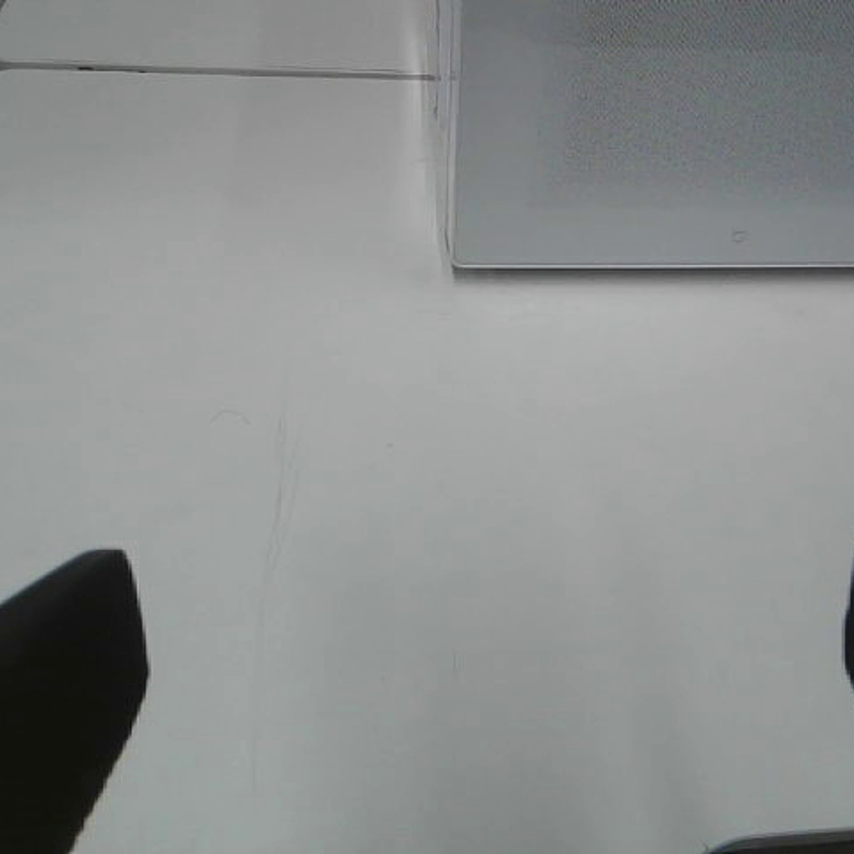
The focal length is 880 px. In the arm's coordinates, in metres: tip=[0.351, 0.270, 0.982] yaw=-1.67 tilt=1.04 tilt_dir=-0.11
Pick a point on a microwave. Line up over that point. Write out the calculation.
Microwave: pixel (618, 132)
Where the gripper would land: below the picture
Offset right in the picture: about 0.069 m
Offset up in the picture: about 0.351 m
Picture right, in the arm's axes = (cos(yaw), sin(yaw)) = (cos(-1.67), sin(-1.67)) = (-0.099, -0.995)
Picture up, in the arm's axes = (-sin(yaw), cos(yaw)) = (0.995, -0.099)
Move = offset right * picture right + offset up * picture up = 0.069 * (-0.099, -0.995) + 0.351 * (0.995, -0.099) = (0.342, -0.103) m
Target = tip + move = (0.351, 0.270) + (0.342, -0.103) = (0.693, 0.167) m
Length of the move = sqrt(0.342^2 + (-0.103)^2) = 0.357 m
Lined up before moving (within 0.02 m)? 0.357 >= 0.02, so no
